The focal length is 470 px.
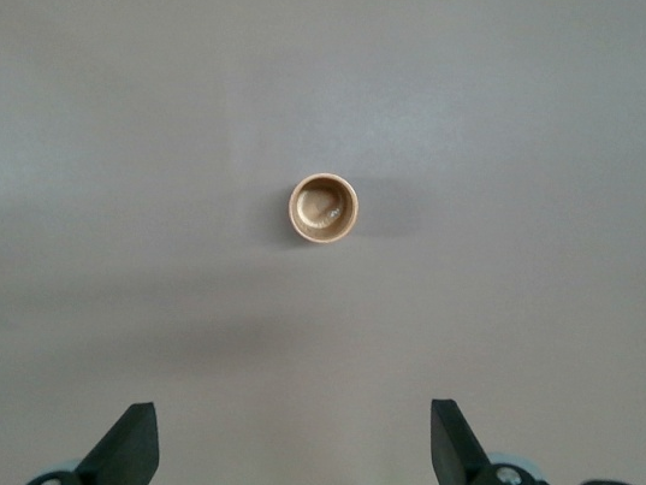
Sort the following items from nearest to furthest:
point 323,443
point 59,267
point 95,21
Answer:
point 95,21 < point 59,267 < point 323,443

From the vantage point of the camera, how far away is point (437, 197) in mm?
674

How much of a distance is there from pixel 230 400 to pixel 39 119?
0.48 m

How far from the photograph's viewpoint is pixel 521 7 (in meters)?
0.64

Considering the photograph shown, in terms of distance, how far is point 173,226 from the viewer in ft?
2.19

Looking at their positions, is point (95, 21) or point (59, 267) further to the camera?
point (59, 267)

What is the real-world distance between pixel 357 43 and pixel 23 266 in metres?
0.57

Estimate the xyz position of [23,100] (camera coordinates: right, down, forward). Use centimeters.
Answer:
(-41.2, -19.5, 63.4)

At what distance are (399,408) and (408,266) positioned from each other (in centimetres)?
22.2

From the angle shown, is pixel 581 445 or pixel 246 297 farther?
pixel 581 445

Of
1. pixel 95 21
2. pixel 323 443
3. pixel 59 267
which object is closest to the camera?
pixel 95 21

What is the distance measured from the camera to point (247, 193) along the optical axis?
26.13 inches

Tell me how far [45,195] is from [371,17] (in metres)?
0.52

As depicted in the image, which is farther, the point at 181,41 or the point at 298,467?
the point at 298,467

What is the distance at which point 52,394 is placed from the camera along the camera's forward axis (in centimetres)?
69.4

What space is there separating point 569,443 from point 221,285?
0.60 metres

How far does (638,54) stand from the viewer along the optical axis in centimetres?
65.4

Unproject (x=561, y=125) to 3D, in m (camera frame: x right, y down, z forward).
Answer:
(0.344, -0.168, 0.665)

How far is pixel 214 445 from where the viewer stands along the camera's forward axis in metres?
0.71

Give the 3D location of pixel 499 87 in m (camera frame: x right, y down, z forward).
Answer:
(0.251, -0.220, 0.655)

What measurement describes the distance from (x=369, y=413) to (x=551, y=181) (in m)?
0.44

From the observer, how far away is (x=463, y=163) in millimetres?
668

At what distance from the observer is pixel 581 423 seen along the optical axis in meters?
0.73
